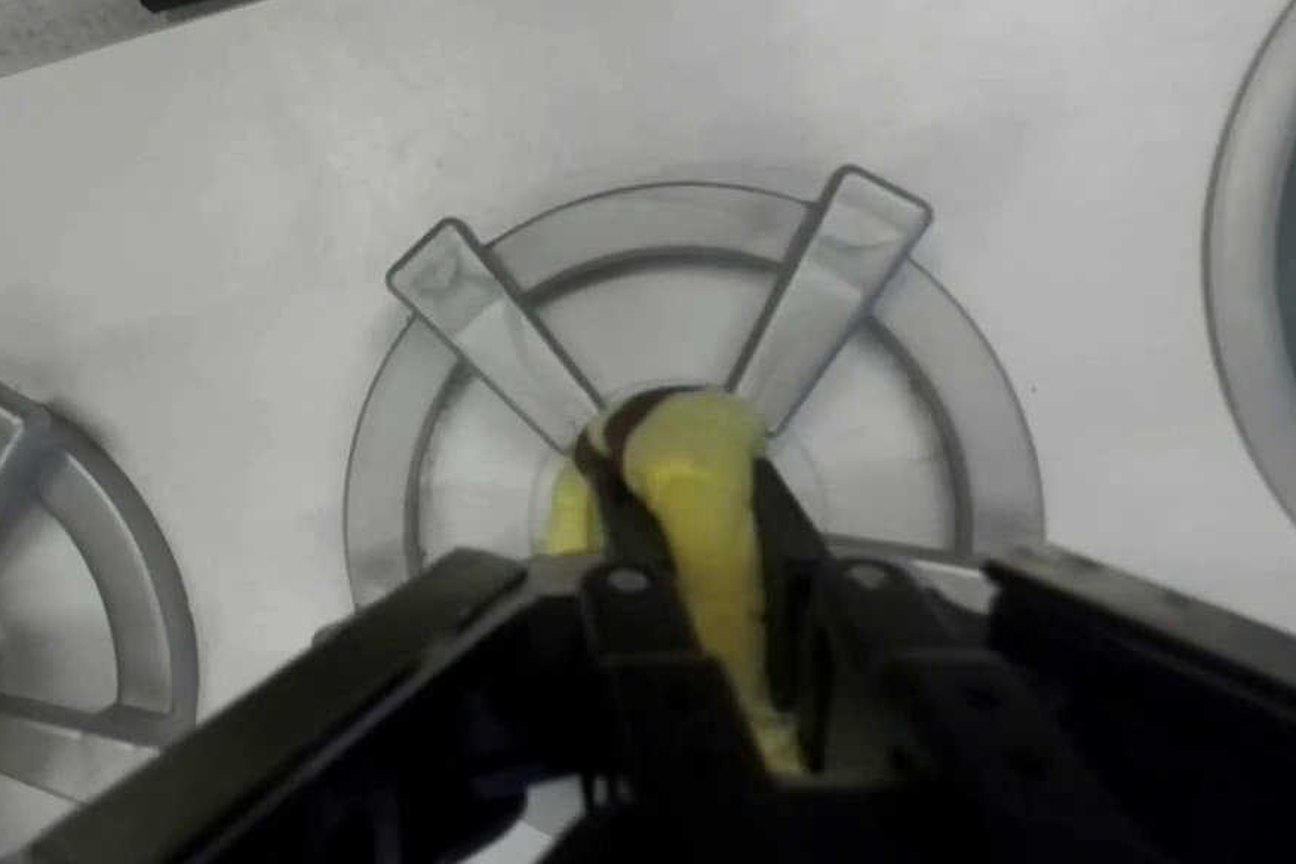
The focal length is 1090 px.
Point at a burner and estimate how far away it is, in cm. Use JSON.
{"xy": [923, 452], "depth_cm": 19.8}
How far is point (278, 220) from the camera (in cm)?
23.0
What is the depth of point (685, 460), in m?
0.154
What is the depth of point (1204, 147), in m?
0.197
